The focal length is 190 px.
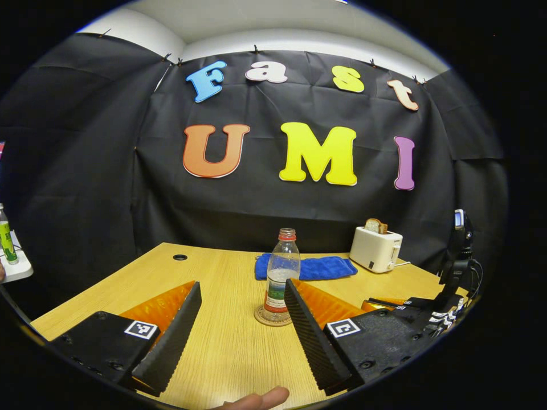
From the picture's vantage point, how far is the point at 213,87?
693mm

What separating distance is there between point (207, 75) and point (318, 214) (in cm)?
98.3

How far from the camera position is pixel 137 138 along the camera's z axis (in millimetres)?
608

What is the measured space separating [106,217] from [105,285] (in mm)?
385

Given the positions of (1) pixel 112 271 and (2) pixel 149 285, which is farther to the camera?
(1) pixel 112 271

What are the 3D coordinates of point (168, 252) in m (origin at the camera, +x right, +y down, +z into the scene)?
(-0.383, 0.203, 0.563)

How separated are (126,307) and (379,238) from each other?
0.753m

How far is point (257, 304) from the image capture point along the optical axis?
0.345 m

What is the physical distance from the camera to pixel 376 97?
0.677 metres

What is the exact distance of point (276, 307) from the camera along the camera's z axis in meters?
0.279

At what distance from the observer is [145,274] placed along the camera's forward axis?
1.219 ft

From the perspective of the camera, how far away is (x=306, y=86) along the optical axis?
69.2 centimetres

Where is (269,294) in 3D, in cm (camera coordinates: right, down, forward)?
(-0.2, 17.7, 28.2)

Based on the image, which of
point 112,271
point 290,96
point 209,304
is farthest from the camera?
point 290,96

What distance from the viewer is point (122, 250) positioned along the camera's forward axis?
549 mm

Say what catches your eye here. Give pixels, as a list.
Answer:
- wooden worktop (224,353)
- clear plastic water bottle (281,273)

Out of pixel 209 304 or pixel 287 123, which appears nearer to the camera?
pixel 209 304

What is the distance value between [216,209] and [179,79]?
33.81 inches
